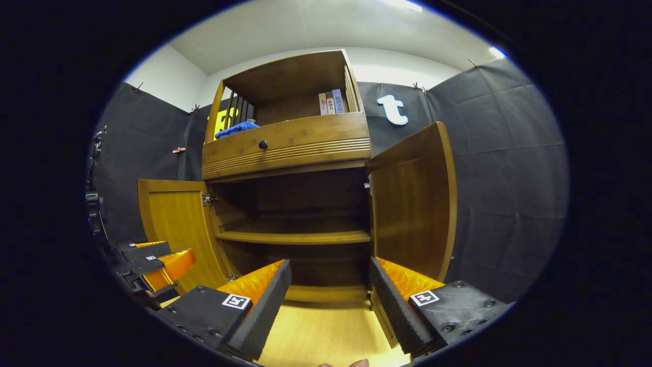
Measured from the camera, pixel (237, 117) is 26.3 in away.
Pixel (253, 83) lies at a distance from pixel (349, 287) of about 42.9 in.
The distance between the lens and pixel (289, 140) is 16.2 in.
